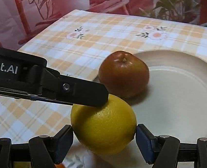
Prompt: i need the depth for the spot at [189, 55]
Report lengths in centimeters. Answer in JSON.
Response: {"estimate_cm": 24.9}

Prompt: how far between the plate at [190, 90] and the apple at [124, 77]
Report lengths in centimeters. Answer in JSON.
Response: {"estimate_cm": 9.6}

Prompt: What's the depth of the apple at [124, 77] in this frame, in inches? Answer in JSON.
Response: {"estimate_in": 8.7}

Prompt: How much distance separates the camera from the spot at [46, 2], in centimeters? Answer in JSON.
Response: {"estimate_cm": 59.1}

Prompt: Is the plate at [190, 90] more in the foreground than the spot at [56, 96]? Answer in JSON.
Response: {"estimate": false}

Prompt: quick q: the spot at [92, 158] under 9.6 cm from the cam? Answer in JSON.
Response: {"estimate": false}

